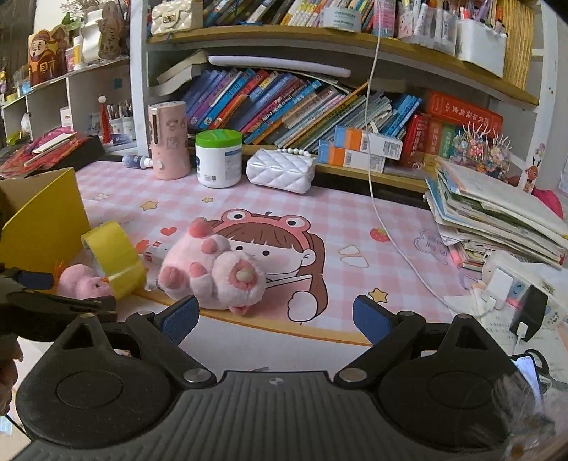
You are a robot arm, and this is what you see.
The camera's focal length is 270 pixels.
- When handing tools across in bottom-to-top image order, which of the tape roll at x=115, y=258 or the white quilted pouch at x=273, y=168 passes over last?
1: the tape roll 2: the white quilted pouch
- 2
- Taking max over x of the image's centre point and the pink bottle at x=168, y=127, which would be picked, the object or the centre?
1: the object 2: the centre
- 2
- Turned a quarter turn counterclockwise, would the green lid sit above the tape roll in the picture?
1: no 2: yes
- 2
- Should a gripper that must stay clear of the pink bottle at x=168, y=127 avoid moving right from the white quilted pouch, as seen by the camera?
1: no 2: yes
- 1
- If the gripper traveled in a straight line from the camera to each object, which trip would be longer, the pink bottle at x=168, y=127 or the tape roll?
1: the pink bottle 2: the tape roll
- 1
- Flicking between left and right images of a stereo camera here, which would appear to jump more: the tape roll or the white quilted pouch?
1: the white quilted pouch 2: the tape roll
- 2
